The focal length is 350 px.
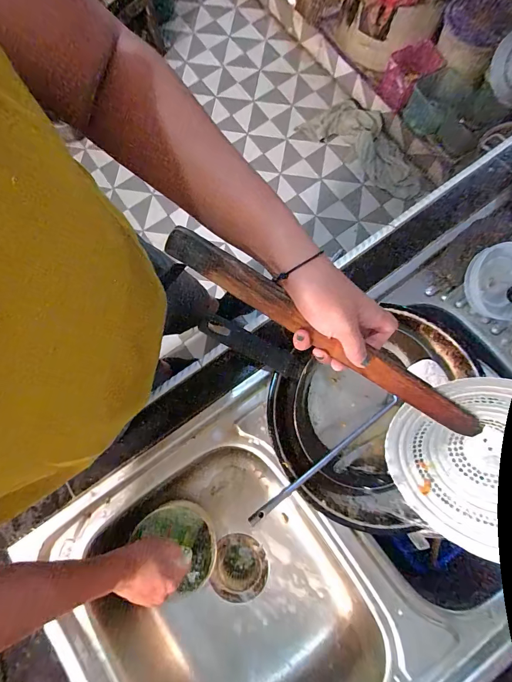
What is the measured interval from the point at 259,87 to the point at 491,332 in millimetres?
1830

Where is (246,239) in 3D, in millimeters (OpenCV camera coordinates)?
(-8, -89, 302)

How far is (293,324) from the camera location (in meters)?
0.325

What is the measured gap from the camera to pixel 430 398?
36.6 cm

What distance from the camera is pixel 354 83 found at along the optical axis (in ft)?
5.235

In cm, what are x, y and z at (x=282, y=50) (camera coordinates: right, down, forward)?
(13.5, -149.9, 178.8)

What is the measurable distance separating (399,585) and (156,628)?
402 millimetres

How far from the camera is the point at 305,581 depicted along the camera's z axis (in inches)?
24.41

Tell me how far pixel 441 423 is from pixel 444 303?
0.261 m

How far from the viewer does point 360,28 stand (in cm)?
143.0

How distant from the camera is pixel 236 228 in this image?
0.980 ft

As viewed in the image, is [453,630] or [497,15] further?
[497,15]

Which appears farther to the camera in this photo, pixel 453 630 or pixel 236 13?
pixel 236 13

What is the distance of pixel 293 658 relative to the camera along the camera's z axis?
0.585 m

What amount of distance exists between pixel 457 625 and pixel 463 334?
418 millimetres

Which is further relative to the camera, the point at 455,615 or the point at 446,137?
the point at 446,137

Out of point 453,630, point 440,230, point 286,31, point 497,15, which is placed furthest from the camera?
point 286,31

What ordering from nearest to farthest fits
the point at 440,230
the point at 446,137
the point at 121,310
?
the point at 121,310 < the point at 440,230 < the point at 446,137

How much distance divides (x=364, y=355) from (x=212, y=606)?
56.7cm

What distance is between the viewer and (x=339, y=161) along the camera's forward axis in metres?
1.599

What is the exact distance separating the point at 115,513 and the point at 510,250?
725mm

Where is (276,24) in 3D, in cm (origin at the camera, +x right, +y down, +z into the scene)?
(10.8, -164.1, 180.1)

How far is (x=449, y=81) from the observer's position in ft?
4.554
